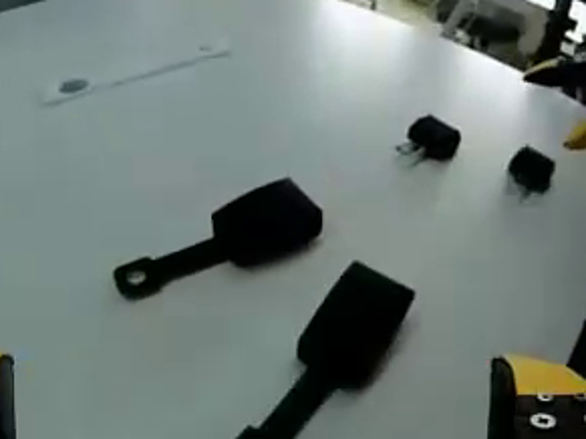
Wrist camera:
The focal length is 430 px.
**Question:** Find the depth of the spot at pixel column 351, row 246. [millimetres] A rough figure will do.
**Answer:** 329

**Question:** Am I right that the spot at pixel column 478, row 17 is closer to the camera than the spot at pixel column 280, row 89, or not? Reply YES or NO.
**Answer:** NO

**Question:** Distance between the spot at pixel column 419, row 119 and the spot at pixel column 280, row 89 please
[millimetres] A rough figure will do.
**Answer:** 176

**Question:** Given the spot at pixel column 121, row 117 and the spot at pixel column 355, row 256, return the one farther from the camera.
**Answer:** spot at pixel column 121, row 117

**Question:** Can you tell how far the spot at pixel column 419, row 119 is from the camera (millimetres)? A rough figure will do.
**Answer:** 445

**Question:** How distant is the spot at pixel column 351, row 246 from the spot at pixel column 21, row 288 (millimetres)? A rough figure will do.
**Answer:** 247

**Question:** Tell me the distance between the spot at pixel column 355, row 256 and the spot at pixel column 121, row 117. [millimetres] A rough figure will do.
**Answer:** 289

